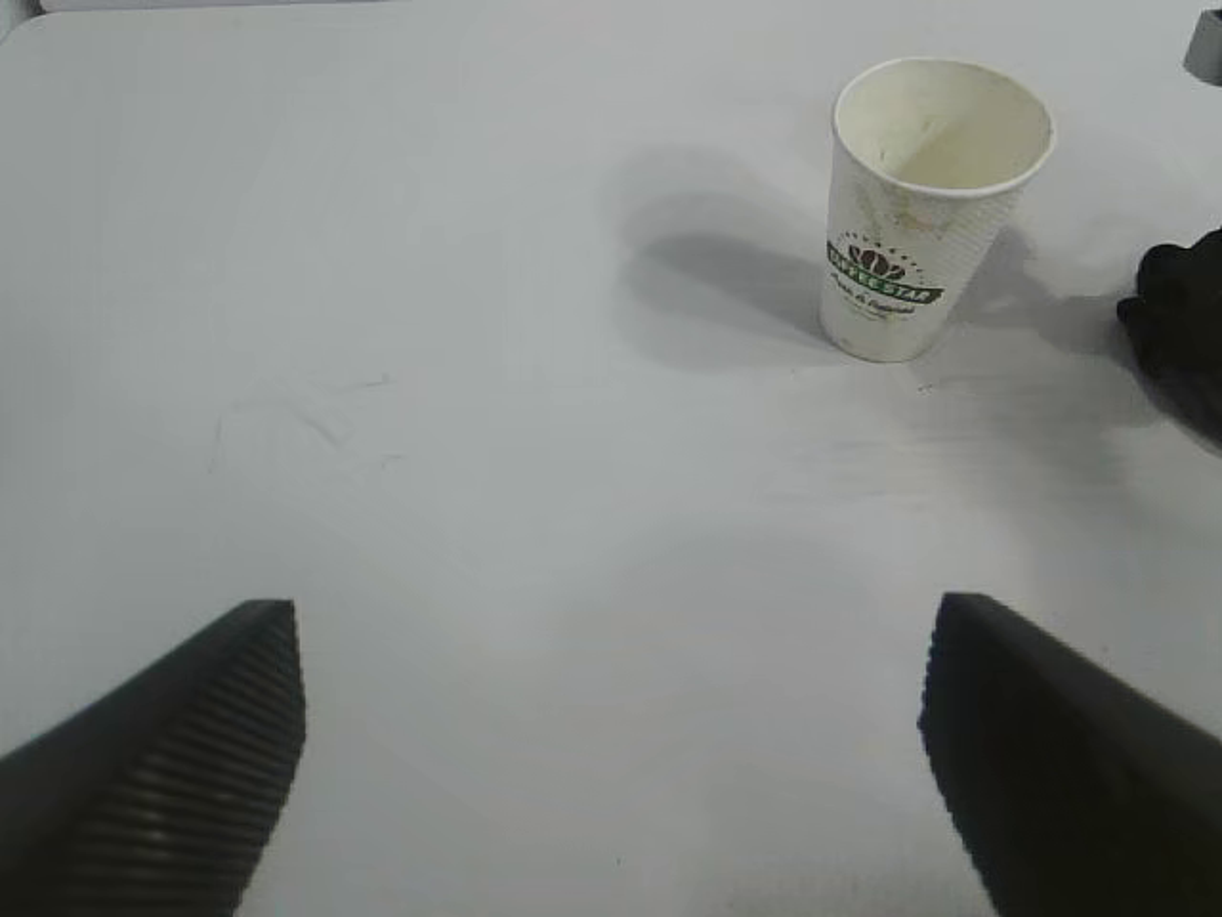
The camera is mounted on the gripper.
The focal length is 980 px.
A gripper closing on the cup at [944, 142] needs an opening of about 7.4 cm.
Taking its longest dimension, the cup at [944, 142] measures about 12.6 cm.
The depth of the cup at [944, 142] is 42.1 cm.
